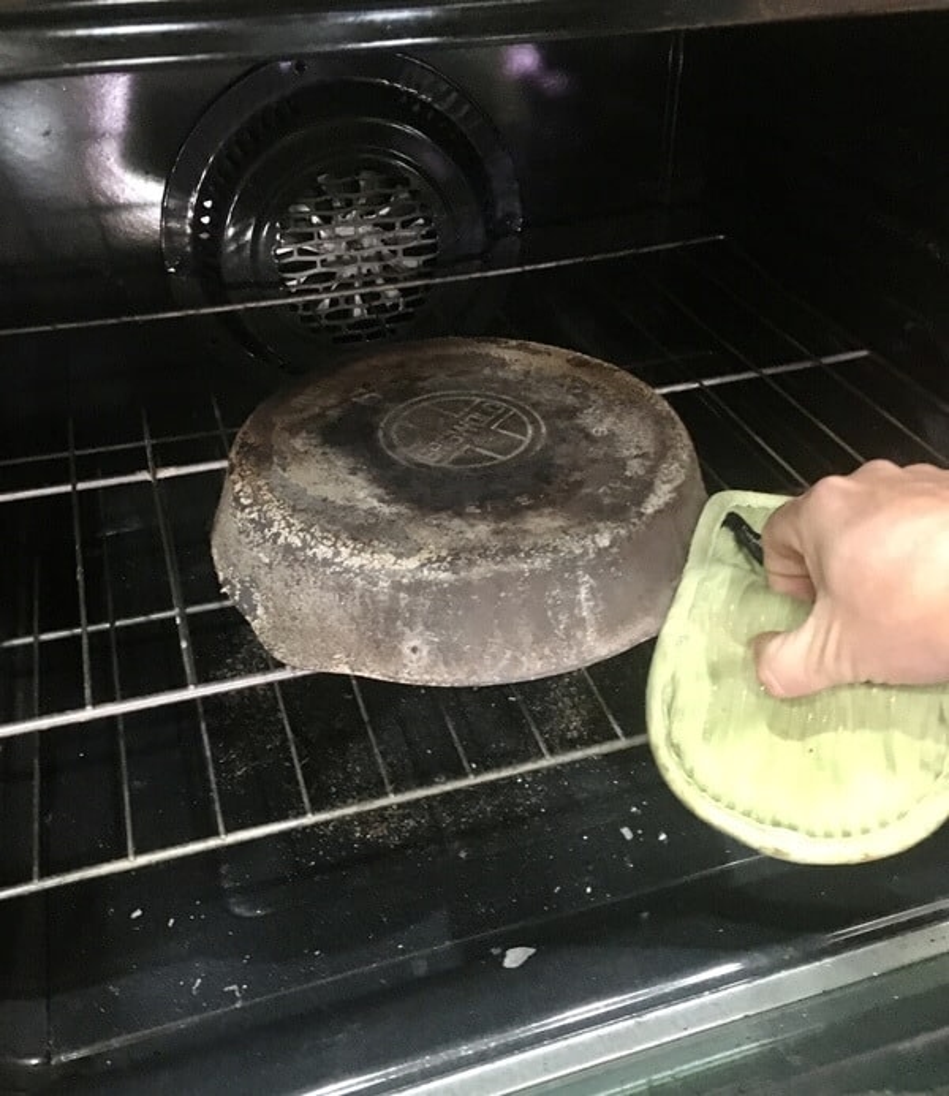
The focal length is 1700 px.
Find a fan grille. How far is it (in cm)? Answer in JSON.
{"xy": [356, 252], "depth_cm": 118.2}
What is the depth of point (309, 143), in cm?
113.0
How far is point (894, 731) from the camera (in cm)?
88.5
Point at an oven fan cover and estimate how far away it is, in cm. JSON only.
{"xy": [342, 209], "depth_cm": 116.5}
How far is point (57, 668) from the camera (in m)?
1.044
